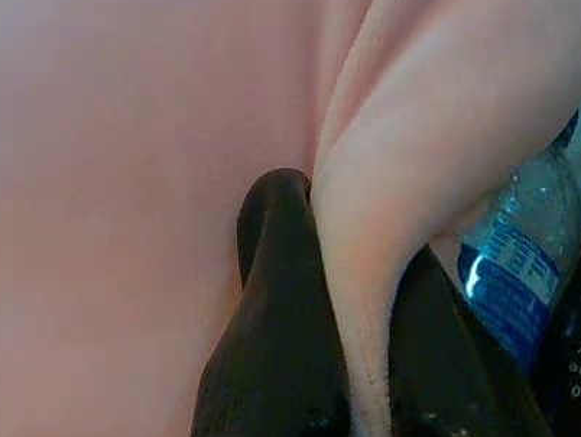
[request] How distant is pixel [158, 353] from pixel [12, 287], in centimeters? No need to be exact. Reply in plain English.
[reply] From pixel [12, 287] to pixel [158, 353] it is 3 centimeters.
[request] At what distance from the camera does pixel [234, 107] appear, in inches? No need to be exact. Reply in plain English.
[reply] Pixel [234, 107] has a depth from the camera of 4 inches.
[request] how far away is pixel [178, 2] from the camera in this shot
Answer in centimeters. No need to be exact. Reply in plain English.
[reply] The camera is separated from pixel [178, 2] by 11 centimeters.
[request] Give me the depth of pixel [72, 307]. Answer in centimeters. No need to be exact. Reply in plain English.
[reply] Pixel [72, 307] sits 10 centimeters from the camera.
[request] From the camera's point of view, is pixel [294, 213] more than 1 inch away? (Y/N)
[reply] Y
